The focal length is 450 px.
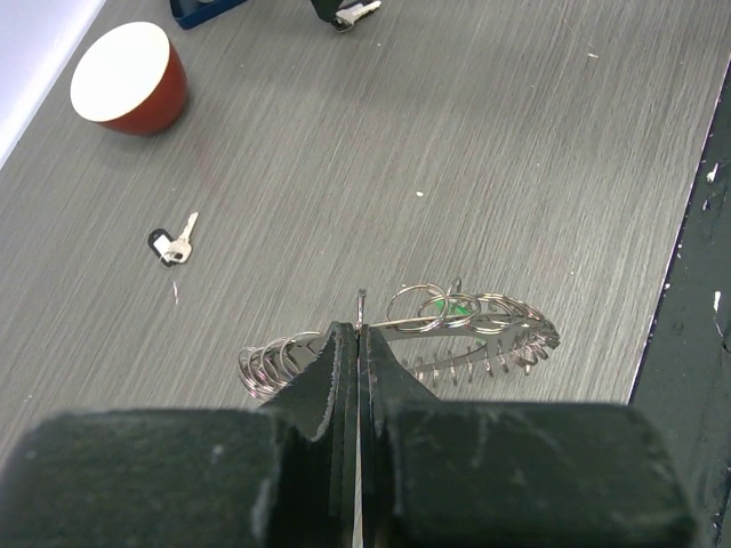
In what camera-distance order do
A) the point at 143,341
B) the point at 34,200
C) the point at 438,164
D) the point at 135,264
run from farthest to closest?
the point at 34,200 > the point at 135,264 > the point at 143,341 > the point at 438,164

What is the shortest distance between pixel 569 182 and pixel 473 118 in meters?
0.10

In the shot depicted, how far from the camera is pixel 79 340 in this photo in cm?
42.4

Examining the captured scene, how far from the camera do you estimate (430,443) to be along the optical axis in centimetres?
3.2

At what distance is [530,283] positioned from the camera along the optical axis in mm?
328

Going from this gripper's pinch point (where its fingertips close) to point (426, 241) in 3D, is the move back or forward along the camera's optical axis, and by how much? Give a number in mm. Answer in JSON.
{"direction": "forward", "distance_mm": 210}

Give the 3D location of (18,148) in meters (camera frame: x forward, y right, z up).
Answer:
(0.538, -0.422, 0.155)

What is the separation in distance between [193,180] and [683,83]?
43.4 cm

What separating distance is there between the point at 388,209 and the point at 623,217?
177 millimetres

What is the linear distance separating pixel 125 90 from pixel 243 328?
28.8cm

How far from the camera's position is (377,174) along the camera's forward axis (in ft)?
1.28

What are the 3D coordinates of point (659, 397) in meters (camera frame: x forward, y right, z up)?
(0.284, 0.188, -0.078)

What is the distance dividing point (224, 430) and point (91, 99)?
526mm

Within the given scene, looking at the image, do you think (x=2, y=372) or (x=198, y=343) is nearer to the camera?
(x=198, y=343)

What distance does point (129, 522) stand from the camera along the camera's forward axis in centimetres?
2.9

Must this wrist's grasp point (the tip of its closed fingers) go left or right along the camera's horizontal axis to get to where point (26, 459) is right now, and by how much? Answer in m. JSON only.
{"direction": "left", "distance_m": 0.021}

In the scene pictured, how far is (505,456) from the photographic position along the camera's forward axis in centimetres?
3.2

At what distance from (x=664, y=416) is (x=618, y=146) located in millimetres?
198

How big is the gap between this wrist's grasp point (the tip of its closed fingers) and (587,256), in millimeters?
241

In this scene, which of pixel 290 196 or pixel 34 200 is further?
pixel 34 200

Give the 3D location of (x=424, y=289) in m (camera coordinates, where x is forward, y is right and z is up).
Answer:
(0.341, 0.044, -0.010)

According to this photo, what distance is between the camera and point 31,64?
558 millimetres

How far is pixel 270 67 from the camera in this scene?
46.5 centimetres

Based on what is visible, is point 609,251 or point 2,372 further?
point 2,372

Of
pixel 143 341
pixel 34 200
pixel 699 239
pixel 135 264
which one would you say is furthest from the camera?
pixel 34 200

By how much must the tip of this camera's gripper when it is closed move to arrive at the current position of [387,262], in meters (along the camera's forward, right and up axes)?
(0.214, 0.020, 0.030)

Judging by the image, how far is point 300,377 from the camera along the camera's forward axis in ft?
0.31
